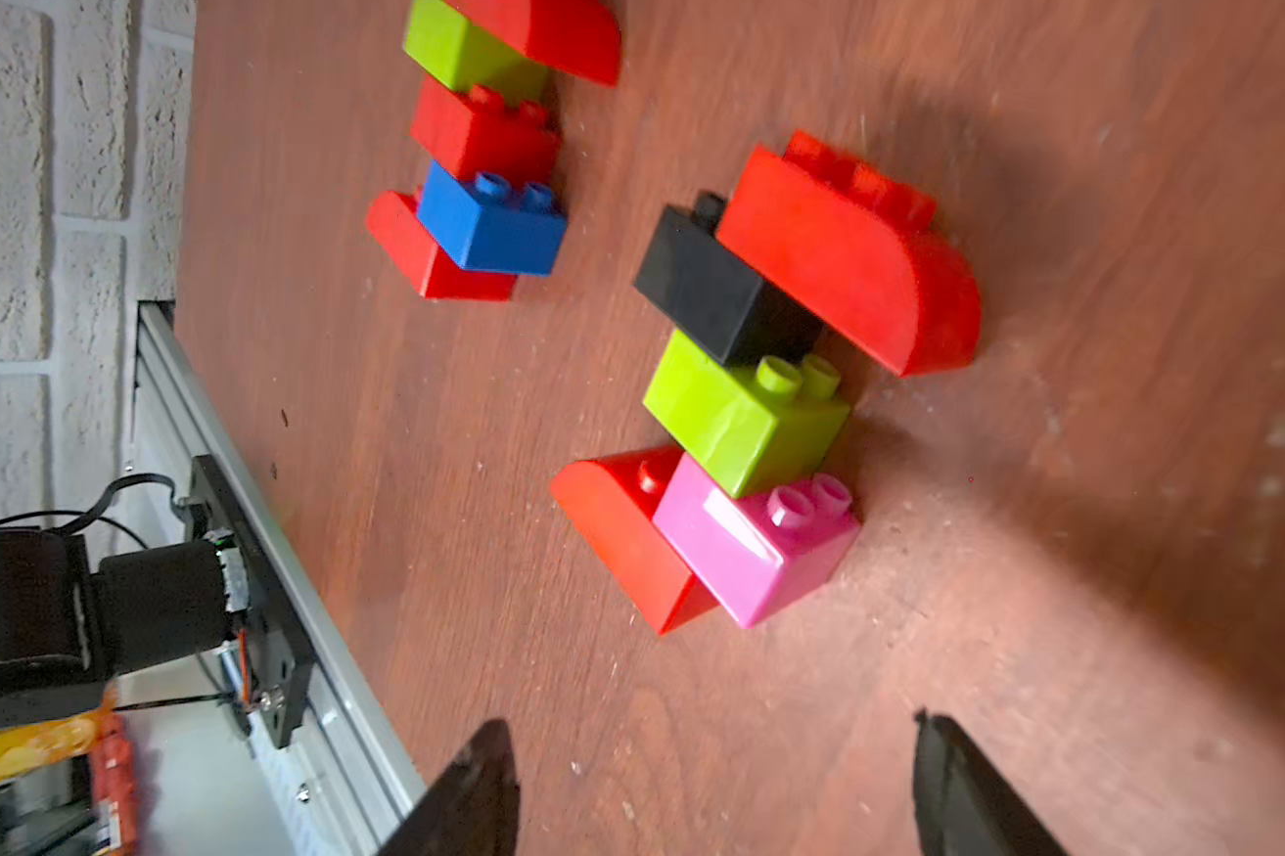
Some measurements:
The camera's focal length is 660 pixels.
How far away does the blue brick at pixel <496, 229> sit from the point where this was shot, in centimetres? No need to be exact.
approximately 19 cm
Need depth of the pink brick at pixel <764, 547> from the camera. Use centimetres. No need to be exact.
approximately 13 cm
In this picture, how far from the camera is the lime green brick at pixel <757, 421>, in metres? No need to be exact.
approximately 0.13 m
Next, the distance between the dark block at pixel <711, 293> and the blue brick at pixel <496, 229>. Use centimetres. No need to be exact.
approximately 9 cm
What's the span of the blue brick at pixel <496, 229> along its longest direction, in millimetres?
approximately 44 mm
